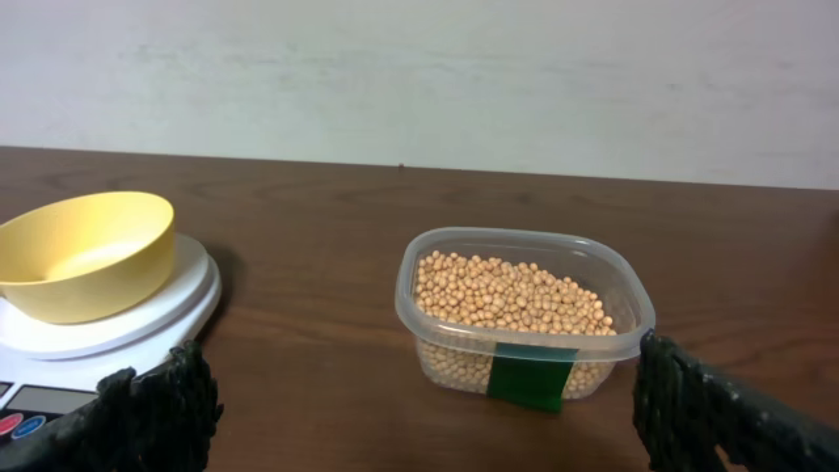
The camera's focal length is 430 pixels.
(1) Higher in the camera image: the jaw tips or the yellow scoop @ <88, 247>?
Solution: The yellow scoop @ <88, 247> is higher in the camera image.
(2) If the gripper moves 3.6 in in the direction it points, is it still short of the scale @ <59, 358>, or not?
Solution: yep
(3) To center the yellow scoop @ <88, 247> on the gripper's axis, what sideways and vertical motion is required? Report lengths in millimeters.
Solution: It's 261 mm to the left and 77 mm down.
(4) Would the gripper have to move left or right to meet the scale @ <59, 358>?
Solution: For the scale @ <59, 358>, it's left.
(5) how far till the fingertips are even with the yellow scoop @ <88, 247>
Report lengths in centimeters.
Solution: Estimated 23 cm.
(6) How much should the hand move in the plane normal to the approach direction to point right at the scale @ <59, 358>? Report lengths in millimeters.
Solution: Aligning the claw with the scale @ <59, 358> in the gripper's frame takes 232 mm to the left and 116 mm down.
